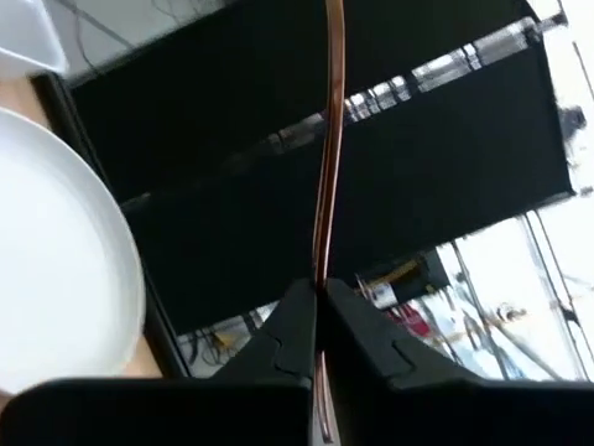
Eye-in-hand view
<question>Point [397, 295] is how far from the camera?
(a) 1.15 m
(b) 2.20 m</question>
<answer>(b) 2.20 m</answer>
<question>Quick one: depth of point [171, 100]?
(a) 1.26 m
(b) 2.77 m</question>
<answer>(a) 1.26 m</answer>
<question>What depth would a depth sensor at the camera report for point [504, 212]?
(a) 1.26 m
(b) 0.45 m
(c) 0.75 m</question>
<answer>(a) 1.26 m</answer>
